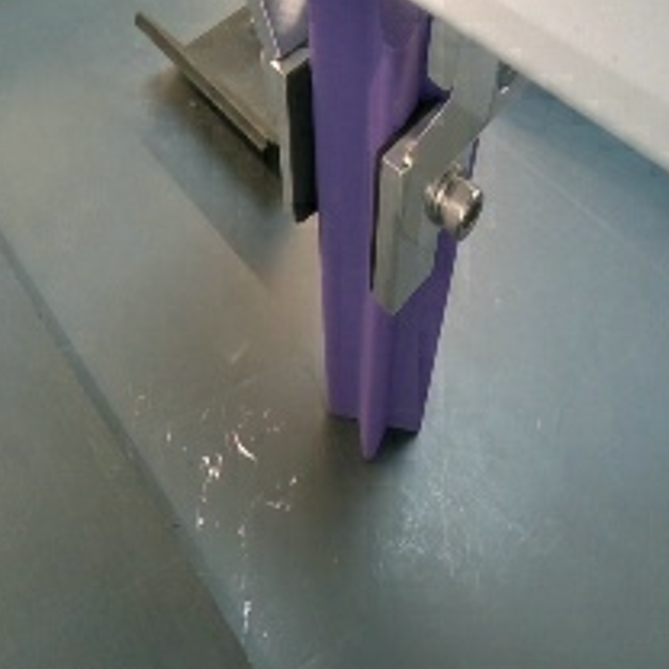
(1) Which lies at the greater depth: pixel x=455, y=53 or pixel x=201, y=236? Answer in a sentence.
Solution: My answer is pixel x=201, y=236.
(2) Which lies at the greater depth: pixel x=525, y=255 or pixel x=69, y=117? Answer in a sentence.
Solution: My answer is pixel x=69, y=117.
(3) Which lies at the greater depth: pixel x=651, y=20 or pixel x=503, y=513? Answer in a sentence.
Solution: My answer is pixel x=503, y=513.
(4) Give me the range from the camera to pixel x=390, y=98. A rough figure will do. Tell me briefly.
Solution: Looks like 120 mm.
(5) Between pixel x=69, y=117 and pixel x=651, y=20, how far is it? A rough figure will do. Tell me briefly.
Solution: Roughly 335 mm in a straight line.
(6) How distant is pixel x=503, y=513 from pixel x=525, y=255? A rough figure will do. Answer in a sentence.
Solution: They're about 110 mm apart.
